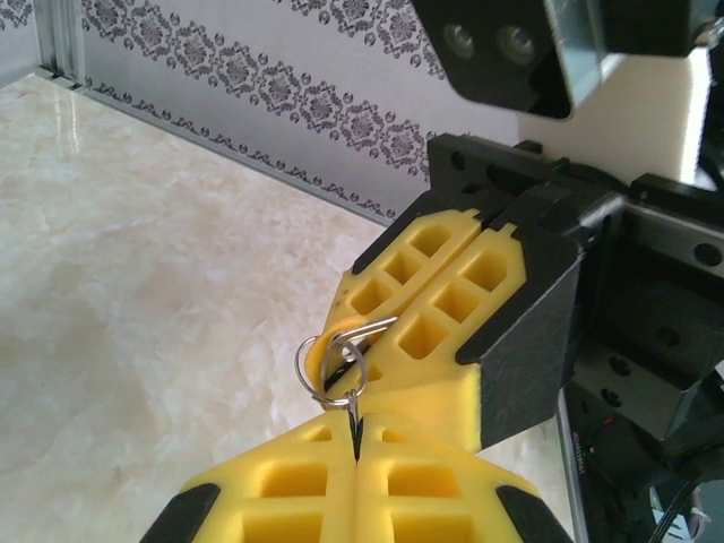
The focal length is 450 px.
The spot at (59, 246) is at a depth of 39 centimeters.
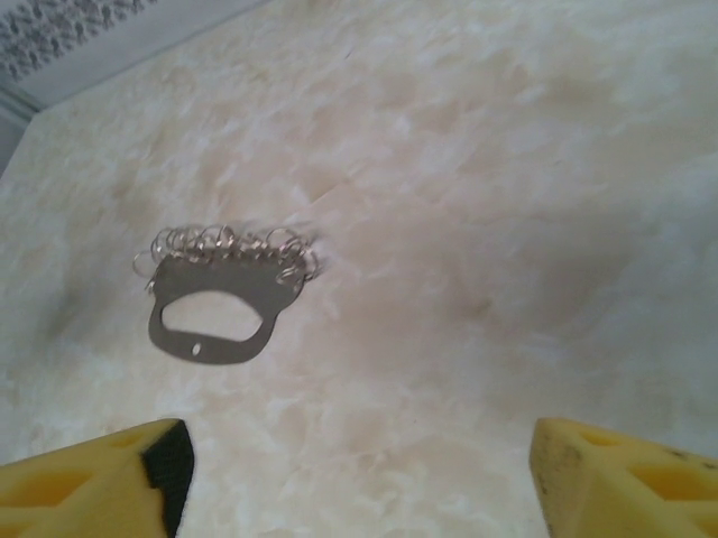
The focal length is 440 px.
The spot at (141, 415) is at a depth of 30 centimeters.
